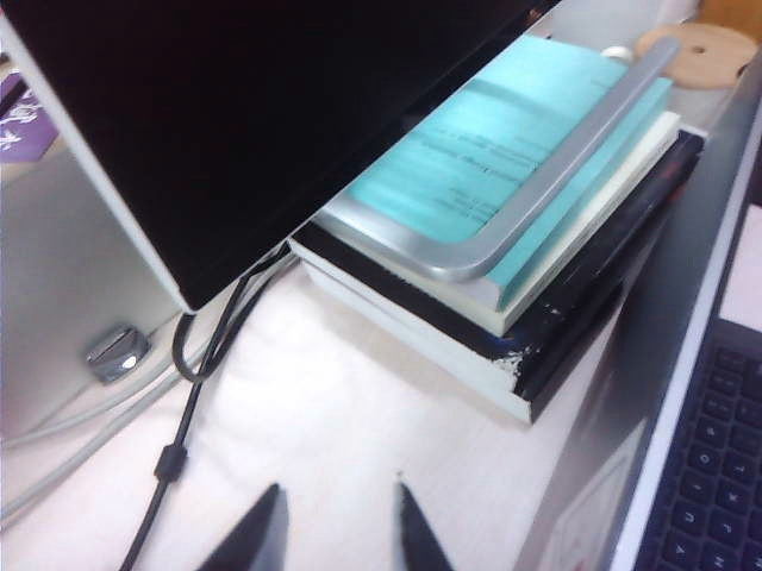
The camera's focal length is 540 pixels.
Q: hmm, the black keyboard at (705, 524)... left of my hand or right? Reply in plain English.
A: Aligning the TCP with the black keyboard at (705, 524) requires a shift to the right.
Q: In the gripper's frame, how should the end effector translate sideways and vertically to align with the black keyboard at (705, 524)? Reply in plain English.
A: To line the gripper up with the black keyboard at (705, 524) in its own frame, it should move 178 mm right and 175 mm down.
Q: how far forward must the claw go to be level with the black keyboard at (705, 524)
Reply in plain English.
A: In the gripper's forward direction, the gap from the tips to the black keyboard at (705, 524) measures 131 mm.
